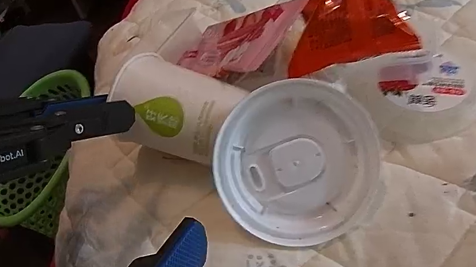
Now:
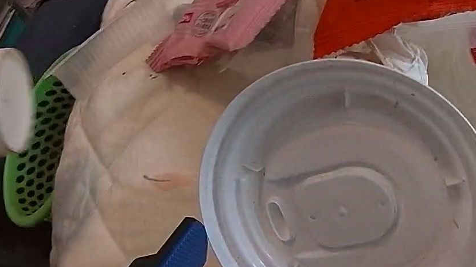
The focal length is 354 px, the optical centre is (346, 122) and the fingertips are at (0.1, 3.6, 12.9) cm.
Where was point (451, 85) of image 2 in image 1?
[364, 100]
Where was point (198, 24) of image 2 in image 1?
[202, 59]
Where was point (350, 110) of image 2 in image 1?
[295, 107]
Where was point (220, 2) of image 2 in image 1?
[220, 45]
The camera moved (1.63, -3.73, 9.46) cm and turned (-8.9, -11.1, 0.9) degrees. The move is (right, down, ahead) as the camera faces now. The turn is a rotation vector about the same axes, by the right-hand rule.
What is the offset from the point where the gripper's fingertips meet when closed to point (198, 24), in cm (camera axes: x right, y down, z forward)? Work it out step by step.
Same point in image 1: (202, 59)
Lens distortion: noticeable, but triangulation still works here
Corrected for the turn = (202, 59) rotated by (8.9, 11.1, -0.9) degrees = (272, 7)
Disparity in x = 272 - 198 = 74 px
Pixels from centre = 272 - 346 = -74 px
Depth = (focal length * move right - pixels from centre * move ahead) / disparity = (354 * 1.63 - (-74) * 9.46) / 74 = (577.02 - (-700.04)) / 74 = 1277.06 / 74 = 17.3 cm
Right of the camera: about -7.9 cm
Down from the camera: about -5.3 cm
From the fingertips = (right, down, depth) - fingertips = (-7.9, -5.3, 17.3) - (0.1, 3.6, 12.9) = (-8.0, -8.9, 4.4) cm
Would closing now pinch that exact spot? no
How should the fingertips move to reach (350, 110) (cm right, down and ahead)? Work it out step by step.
Same point in image 1: (295, 107)
Lens distortion: small
Corrected for the turn = (295, 107) rotated by (8.9, 11.1, -0.9) degrees = (363, 52)
Disparity in y = 52 - 110 = -58 px
Pixels from centre = 52 - 122 = -70 px
Depth = (focal length * move down - pixels from centre * move ahead) / disparity = (354 * (-3.73) - (-70) * 9.46) / (-58) = (-1320.42 - (-662.2)) / (-58) = -658.22 / (-58) = 11.3 cm
Right of the camera = (x - centre x) * depth / focal length = (350 - 346) * 11.3 / 354 = 0.1 cm
Down from the camera = (y - centre y) * depth / focal length = (110 - 122) * 11.3 / 354 = -0.4 cm
From the fingertips = (right, down, depth) - fingertips = (0.1, -0.4, 11.3) - (0.1, 3.6, 12.9) = (0.0, -4.0, -1.6) cm
Would closing now pinch that exact spot? no
